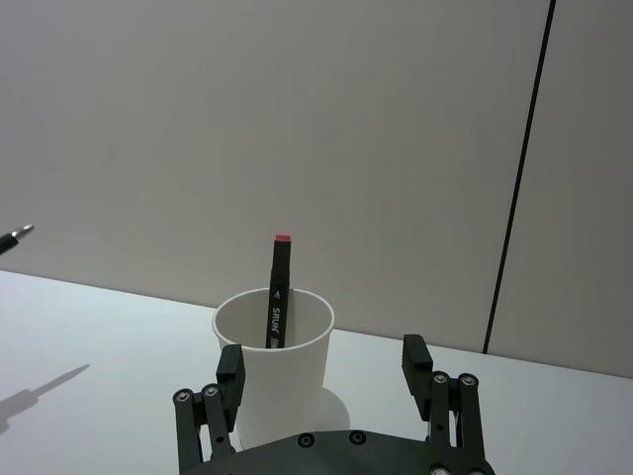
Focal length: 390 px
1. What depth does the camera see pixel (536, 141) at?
About 0.347 m.
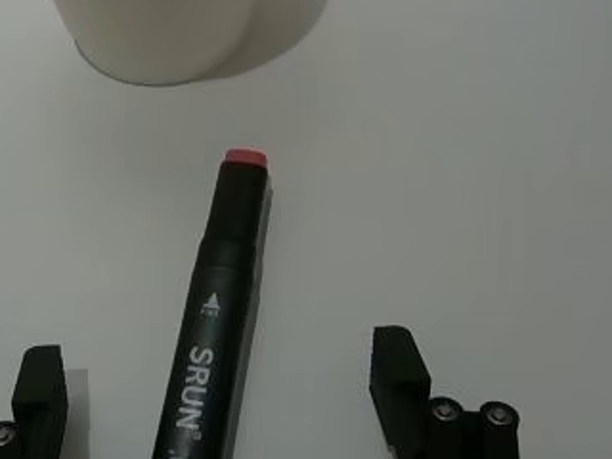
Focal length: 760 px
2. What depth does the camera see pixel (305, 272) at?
About 0.204 m.
